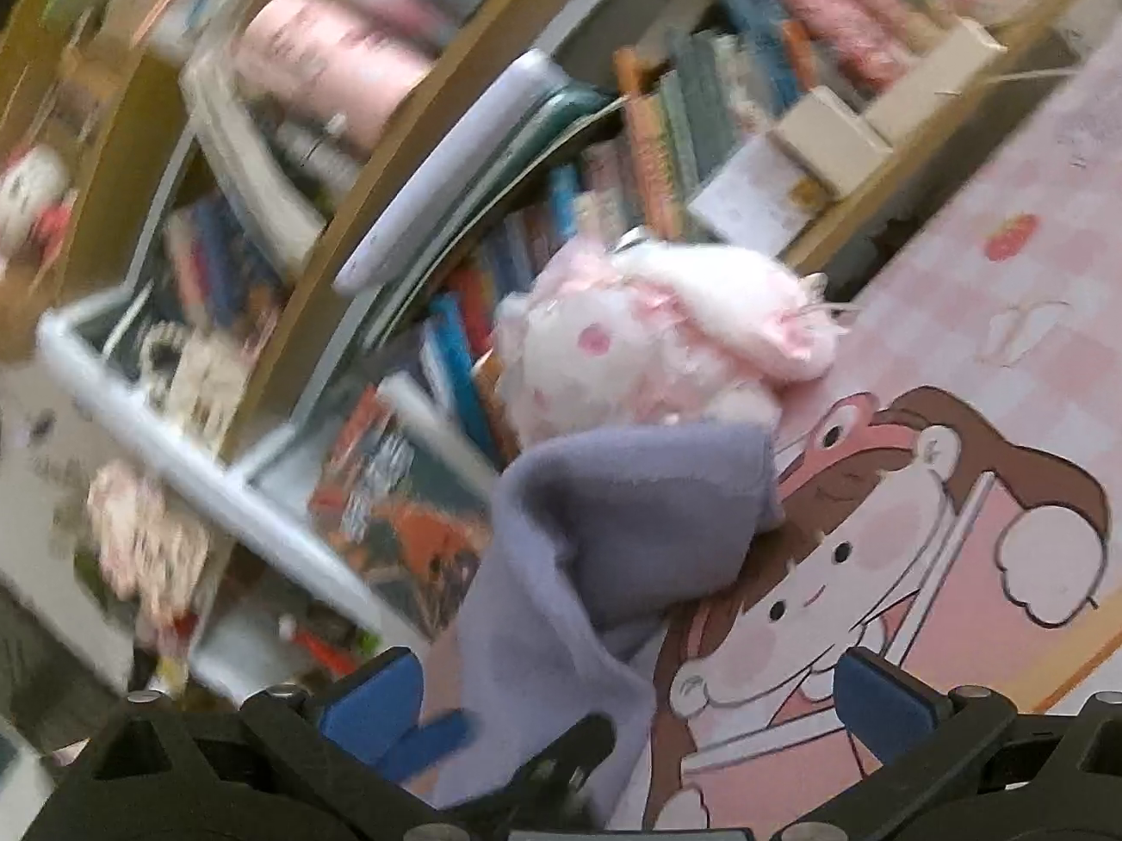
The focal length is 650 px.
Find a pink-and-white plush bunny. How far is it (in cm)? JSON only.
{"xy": [652, 331], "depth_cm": 35.4}
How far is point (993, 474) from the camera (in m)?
0.195
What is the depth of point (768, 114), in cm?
41.8
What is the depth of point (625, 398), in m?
0.376
